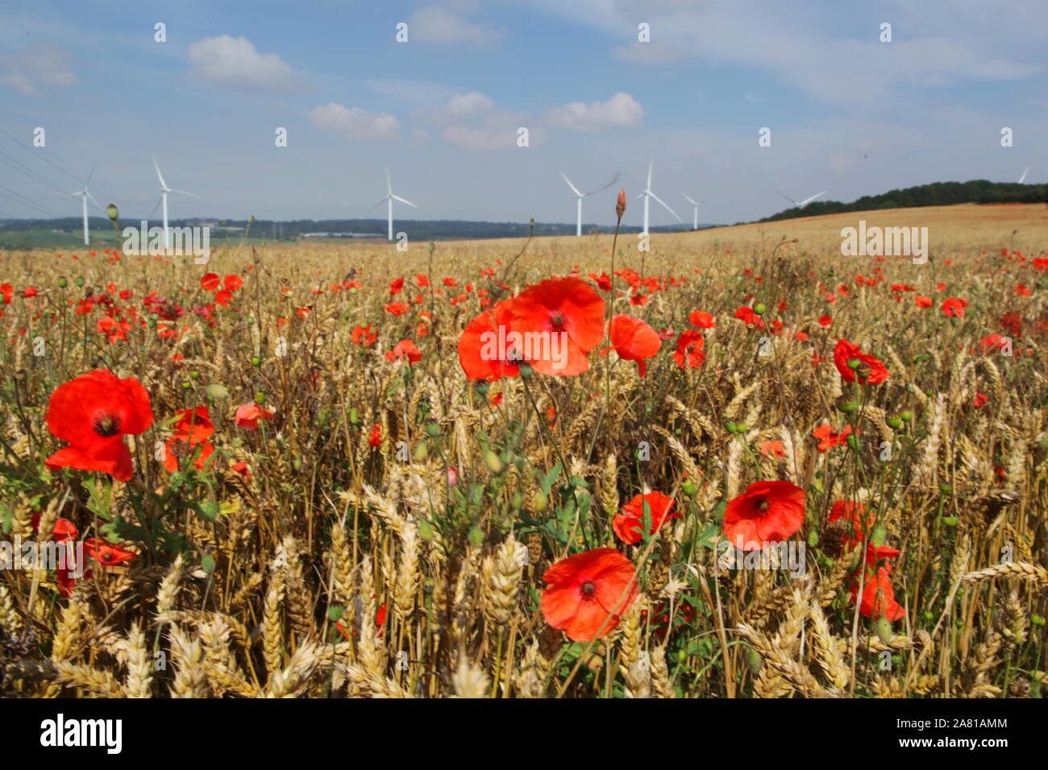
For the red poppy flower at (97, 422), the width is 7.5 cm.
